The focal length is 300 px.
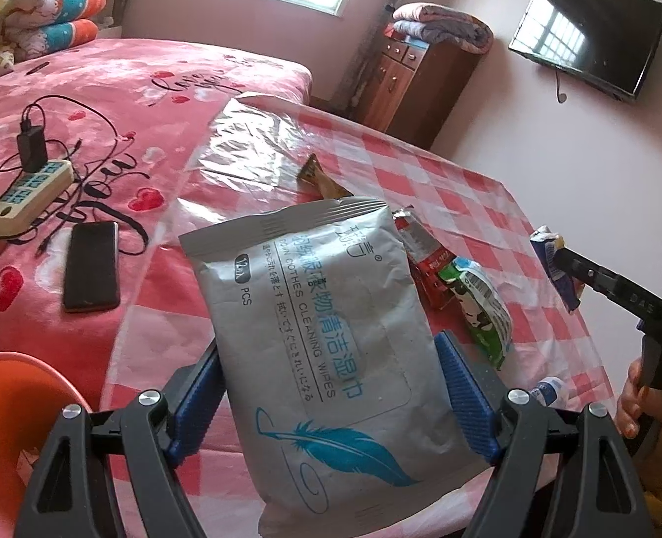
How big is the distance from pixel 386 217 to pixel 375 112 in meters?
1.945

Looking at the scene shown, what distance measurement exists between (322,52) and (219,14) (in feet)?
3.164

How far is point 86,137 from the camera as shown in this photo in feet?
1.313

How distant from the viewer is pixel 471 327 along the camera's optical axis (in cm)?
24.9

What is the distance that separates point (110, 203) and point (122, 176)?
0.218 feet

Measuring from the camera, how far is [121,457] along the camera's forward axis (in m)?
0.106

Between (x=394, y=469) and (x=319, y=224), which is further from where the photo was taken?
(x=319, y=224)

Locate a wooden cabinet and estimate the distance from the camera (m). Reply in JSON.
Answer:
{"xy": [418, 82], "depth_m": 1.345}

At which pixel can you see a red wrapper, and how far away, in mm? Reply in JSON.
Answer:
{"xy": [426, 260], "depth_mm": 278}

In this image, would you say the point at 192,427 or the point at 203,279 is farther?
the point at 203,279

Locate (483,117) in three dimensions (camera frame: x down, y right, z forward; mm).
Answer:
(-725, 736, 1194)

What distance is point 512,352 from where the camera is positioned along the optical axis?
0.262m

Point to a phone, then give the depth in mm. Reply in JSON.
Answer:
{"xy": [91, 265], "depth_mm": 253}

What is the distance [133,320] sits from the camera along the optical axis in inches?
6.28

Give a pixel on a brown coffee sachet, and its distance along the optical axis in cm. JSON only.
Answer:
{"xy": [318, 181], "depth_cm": 30.7}

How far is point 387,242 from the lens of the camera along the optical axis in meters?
0.119

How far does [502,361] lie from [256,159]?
0.334 metres

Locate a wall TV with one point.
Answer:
[591, 37]

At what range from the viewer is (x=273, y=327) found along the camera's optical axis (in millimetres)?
100

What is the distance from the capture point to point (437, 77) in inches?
51.83

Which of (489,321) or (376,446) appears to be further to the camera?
(489,321)

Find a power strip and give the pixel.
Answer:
[27, 195]

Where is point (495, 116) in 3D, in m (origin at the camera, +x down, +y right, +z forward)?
(-0.694, 0.755, 1.113)
